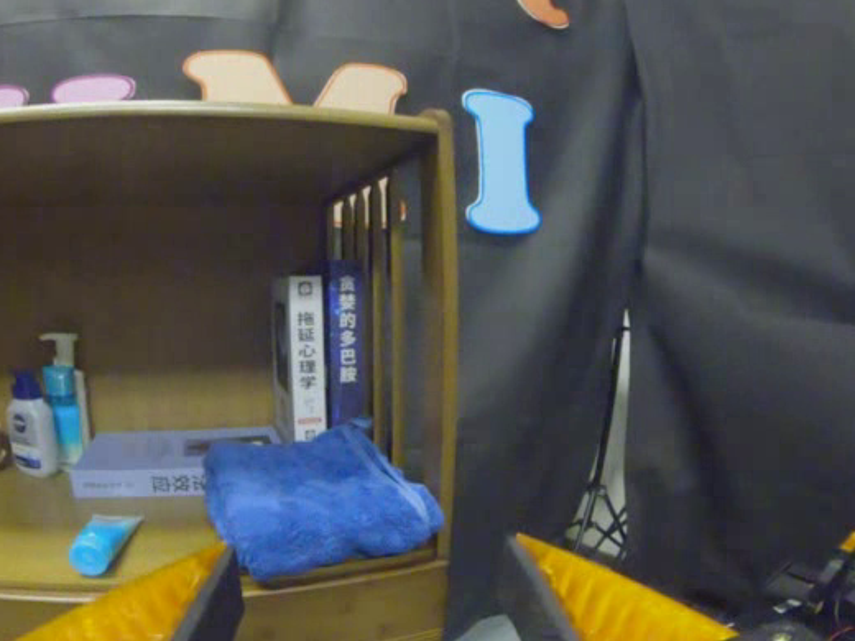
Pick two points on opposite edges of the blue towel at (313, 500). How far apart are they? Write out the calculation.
Actual size: about 16.3 cm
Edges: (211, 515), (422, 486)
Apparent size = sqrt((422 - 211)^2 + (515 - 486)^2) = 213 px
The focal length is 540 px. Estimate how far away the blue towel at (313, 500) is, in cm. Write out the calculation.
Distance from the camera = focal length * actual size / apparent size = 540 * 16.3 / 213 = 41.3 cm
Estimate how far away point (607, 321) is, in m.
1.036
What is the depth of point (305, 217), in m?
0.715
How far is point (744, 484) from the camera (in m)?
0.854
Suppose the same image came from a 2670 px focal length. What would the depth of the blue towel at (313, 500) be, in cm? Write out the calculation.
Distance from the camera = focal length * actual size / apparent size = 2670 * 16.3 / 213 = 204.3 cm
